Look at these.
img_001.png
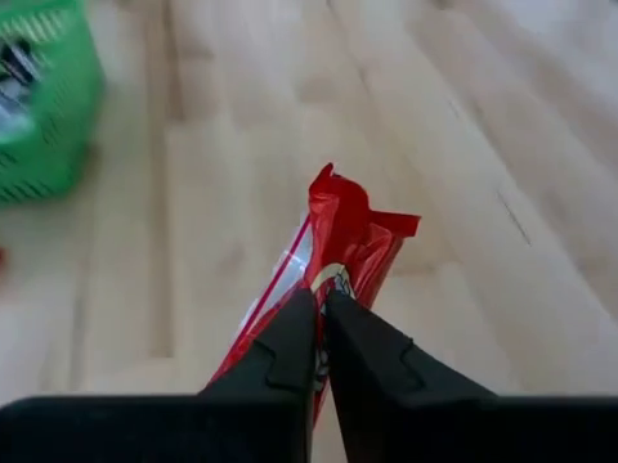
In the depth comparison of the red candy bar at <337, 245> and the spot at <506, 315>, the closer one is the red candy bar at <337, 245>.
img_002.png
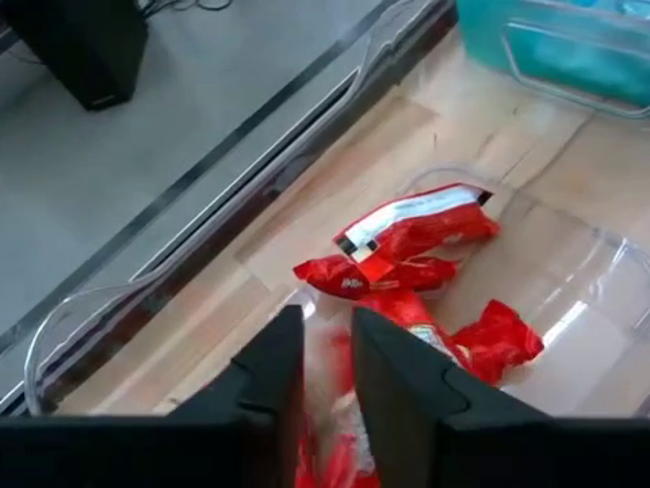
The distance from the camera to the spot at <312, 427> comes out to 21.7 cm.
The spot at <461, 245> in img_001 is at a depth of 19.6 cm.
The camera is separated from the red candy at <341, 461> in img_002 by 18.7 cm.
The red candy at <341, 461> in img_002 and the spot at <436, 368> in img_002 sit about 13.5 cm from each other.
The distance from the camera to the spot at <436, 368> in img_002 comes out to 7.4 cm.
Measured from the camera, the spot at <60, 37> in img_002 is 172.6 cm away.
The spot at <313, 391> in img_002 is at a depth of 22.9 cm.
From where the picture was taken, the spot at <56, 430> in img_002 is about 3.3 cm away.
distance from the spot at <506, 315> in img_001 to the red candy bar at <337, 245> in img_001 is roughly 10.1 cm
